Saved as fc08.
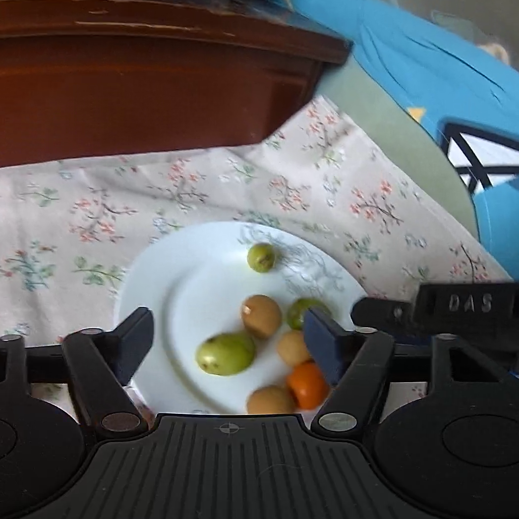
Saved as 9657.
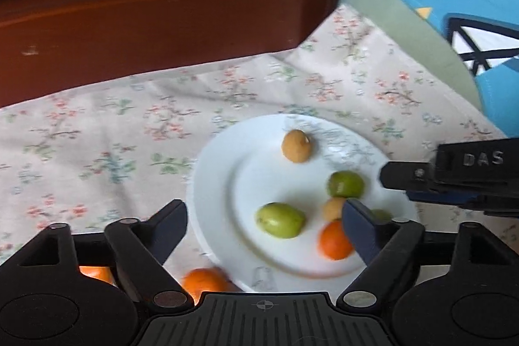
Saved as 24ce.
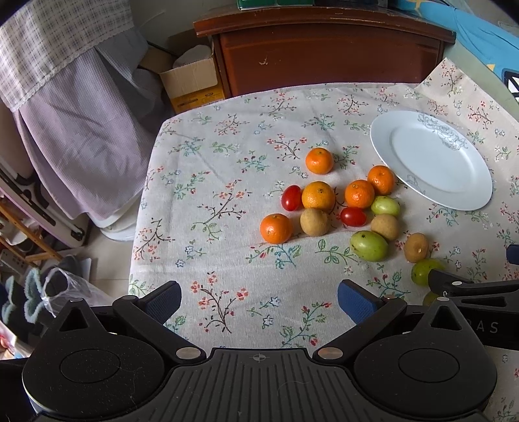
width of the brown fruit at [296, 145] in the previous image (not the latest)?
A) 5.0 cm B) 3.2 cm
B
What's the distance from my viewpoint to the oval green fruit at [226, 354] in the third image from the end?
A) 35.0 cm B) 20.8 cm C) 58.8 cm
B
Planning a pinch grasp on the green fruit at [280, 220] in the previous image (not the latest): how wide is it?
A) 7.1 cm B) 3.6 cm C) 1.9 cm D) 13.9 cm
B
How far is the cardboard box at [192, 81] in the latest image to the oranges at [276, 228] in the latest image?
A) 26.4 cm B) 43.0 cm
B
